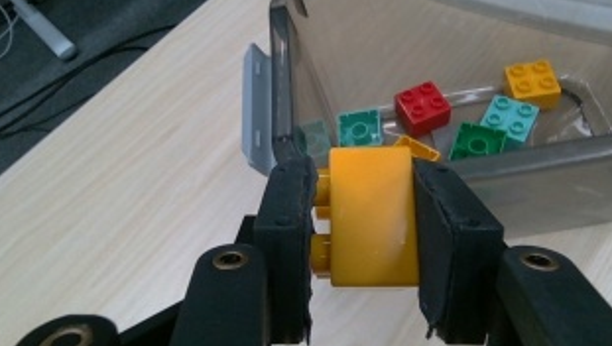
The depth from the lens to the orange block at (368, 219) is ten centimetres.
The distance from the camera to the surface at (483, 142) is twenty-nine centimetres.
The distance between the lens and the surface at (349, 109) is thirty-five centimetres.
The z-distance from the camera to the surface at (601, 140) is sixteen centimetres.
